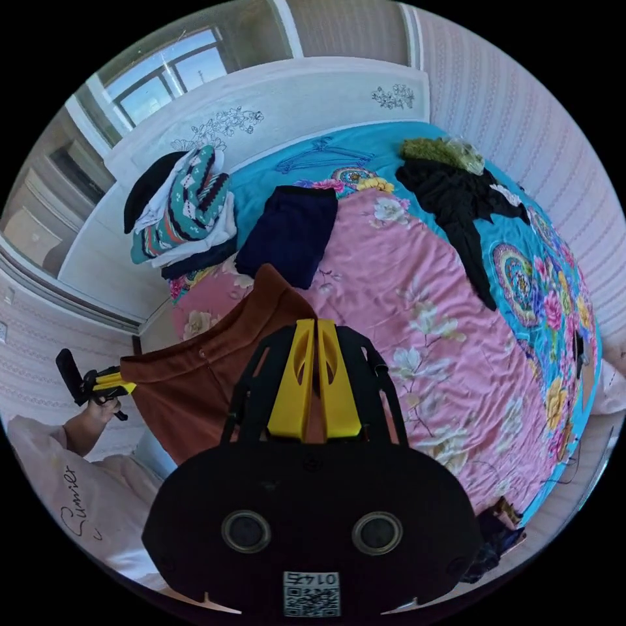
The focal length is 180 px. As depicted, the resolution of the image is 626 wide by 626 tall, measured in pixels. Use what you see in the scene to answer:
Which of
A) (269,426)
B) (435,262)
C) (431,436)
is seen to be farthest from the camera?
(435,262)

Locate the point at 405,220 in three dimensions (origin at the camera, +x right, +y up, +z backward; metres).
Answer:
(0.270, 0.293, -0.448)

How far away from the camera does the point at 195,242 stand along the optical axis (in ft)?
1.372

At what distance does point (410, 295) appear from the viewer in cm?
38.1

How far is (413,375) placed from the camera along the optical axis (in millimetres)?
336

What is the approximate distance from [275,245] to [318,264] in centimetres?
13.3

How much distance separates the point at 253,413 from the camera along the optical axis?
0.206ft

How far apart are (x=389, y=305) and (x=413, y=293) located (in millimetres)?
68

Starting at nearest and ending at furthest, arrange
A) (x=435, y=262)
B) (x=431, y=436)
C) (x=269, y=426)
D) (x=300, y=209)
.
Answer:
(x=269, y=426) → (x=431, y=436) → (x=435, y=262) → (x=300, y=209)

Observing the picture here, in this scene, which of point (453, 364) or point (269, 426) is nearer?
point (269, 426)

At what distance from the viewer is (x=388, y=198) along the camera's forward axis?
0.478 metres

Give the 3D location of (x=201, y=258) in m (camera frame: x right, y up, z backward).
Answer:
(-0.353, 0.195, -0.497)

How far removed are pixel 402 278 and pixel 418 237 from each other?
150 mm

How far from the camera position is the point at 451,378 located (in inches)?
12.45

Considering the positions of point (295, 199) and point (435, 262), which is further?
point (295, 199)

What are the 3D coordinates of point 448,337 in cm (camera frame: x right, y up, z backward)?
(29.9, -3.7, -33.8)

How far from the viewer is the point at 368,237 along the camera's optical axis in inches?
17.60

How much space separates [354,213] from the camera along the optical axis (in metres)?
0.474

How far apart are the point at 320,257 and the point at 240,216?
1.233 ft

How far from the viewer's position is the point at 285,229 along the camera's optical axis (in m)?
0.472

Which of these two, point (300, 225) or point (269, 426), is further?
point (300, 225)

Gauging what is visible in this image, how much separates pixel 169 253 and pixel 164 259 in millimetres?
43

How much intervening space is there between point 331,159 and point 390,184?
0.301 m
